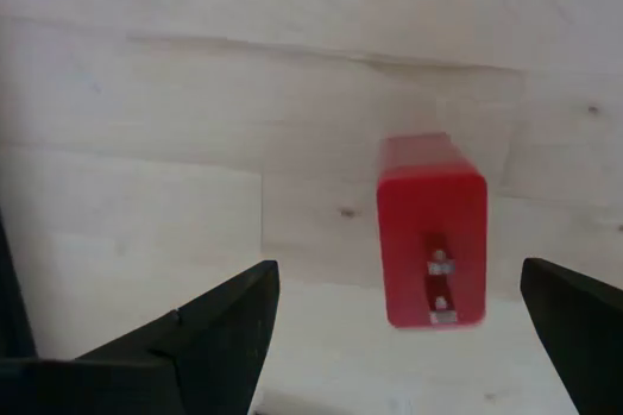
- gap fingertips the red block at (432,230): 0.022 metres
